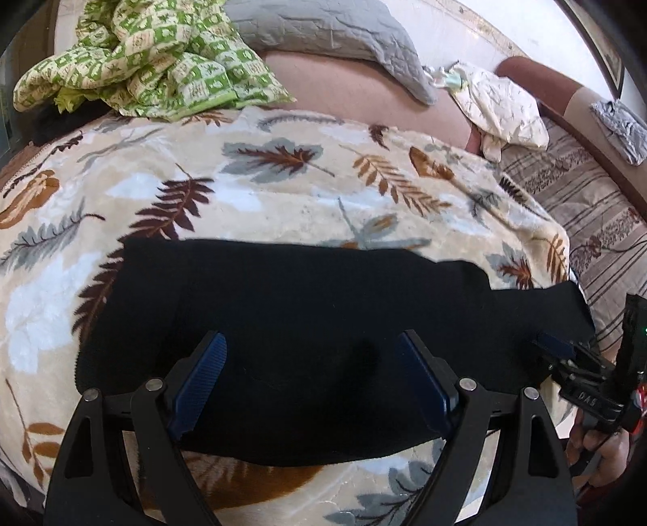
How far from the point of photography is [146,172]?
7.97 inches

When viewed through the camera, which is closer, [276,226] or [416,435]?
[416,435]

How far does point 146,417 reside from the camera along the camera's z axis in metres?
0.051

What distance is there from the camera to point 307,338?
0.450 feet

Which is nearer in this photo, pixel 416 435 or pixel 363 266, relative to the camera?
pixel 416 435

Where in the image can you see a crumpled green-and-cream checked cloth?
(149,60)

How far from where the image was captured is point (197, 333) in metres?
0.122

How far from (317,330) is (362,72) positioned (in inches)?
24.84

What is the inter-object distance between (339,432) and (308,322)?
0.066 meters

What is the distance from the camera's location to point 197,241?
0.161 m

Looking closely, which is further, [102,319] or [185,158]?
[185,158]

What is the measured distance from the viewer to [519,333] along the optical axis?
0.548 feet

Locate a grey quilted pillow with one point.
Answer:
[323,36]

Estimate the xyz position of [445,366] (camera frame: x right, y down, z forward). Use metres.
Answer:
(0.052, 0.039, 0.080)

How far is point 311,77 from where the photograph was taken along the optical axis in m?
0.477

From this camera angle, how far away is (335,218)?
0.830ft

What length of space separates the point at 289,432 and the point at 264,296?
7.9 cm

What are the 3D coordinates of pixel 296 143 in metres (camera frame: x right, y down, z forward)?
(-0.023, -0.191, 0.358)

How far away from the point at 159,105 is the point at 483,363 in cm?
60.3
